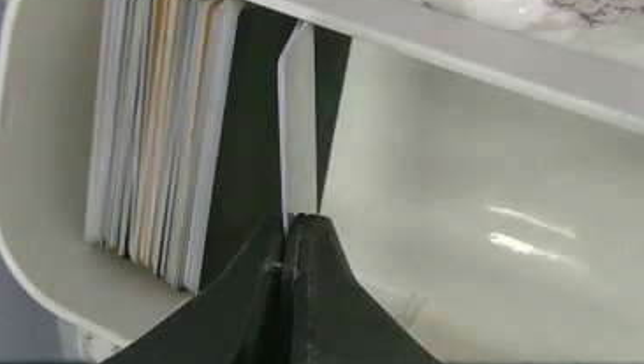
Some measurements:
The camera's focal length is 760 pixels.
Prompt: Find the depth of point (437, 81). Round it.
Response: around 23 centimeters

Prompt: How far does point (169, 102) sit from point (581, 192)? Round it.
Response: around 12 centimeters

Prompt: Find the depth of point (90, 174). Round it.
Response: around 23 centimeters

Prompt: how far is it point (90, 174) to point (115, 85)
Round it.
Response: around 3 centimeters

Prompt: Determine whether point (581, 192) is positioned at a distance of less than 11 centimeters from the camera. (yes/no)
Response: no

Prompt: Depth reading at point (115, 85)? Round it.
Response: around 22 centimeters

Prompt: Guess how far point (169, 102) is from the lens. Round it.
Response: around 21 centimeters

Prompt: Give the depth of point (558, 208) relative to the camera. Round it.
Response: around 23 centimeters

